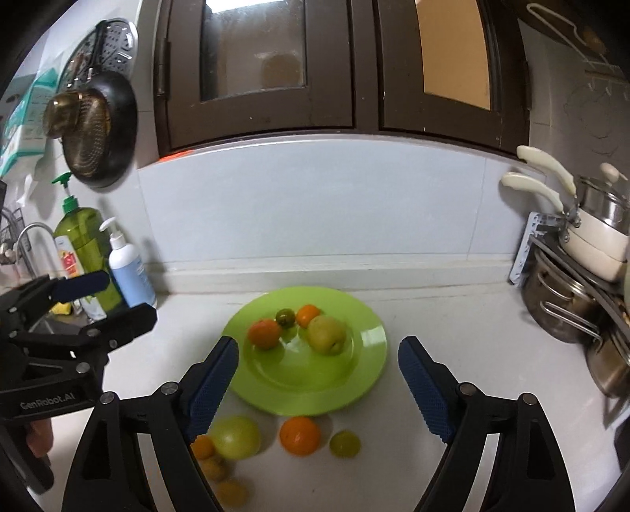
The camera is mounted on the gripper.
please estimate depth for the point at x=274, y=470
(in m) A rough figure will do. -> Maybe 0.18 metres.
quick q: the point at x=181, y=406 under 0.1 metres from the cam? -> Yes
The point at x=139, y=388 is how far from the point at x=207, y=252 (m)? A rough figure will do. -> It comes to 0.26 metres.
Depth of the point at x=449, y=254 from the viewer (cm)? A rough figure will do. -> It's roughly 40 centimetres from the lens.
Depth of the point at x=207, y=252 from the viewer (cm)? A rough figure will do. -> 40 centimetres from the camera.
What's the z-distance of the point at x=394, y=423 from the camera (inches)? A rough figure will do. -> Maybe 9 inches.
